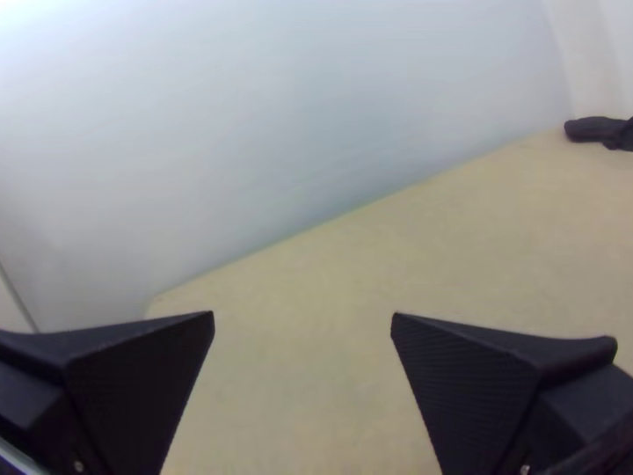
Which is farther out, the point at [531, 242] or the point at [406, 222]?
The farther one is the point at [406, 222].
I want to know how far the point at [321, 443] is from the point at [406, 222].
Straight line: 30.7cm.
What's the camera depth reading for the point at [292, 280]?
About 37.5cm from the camera.
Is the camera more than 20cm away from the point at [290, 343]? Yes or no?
yes
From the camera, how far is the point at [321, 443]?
Maybe 18.0cm.
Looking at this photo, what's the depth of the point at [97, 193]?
Around 47.0cm.
